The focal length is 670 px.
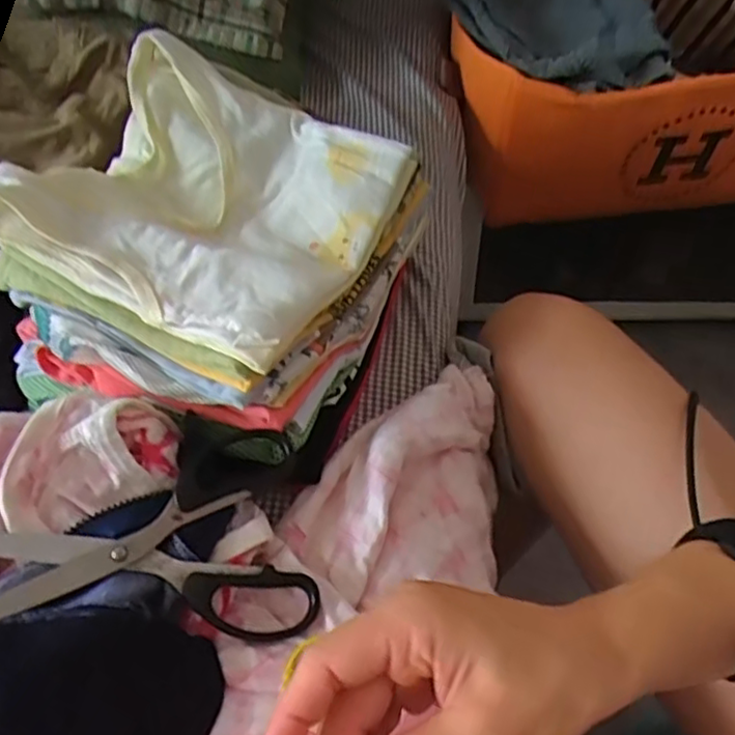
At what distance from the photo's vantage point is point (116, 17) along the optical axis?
596mm

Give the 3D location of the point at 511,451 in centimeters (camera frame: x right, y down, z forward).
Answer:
(10.9, 6.3, 51.3)

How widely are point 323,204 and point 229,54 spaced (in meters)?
0.282

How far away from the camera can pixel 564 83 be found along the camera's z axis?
63.6 centimetres

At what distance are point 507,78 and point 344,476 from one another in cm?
43.1

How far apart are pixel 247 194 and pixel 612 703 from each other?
350 millimetres

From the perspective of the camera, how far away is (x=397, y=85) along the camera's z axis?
674mm

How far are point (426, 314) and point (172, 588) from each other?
0.278 m

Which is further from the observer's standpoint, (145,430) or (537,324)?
(537,324)

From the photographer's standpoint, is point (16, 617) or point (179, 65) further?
point (179, 65)

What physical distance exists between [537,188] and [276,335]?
19.79 inches

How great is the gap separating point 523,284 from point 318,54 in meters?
0.446

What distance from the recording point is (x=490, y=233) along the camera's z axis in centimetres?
84.3

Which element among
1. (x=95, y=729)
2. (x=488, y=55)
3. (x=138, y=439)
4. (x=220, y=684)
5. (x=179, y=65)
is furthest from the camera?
(x=488, y=55)

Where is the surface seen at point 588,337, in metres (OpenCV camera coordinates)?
(0.151, -0.021, 0.461)

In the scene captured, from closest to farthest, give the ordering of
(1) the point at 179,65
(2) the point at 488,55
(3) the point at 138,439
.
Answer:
(3) the point at 138,439
(1) the point at 179,65
(2) the point at 488,55

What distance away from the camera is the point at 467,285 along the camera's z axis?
97.2 centimetres

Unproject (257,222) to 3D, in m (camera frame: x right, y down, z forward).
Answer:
(-0.073, -0.096, 0.441)

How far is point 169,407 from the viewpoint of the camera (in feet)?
1.365

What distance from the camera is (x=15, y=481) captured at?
360 millimetres

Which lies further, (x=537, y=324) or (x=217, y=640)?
(x=537, y=324)

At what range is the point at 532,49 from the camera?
64.1 cm

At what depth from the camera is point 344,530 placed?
41.2 cm
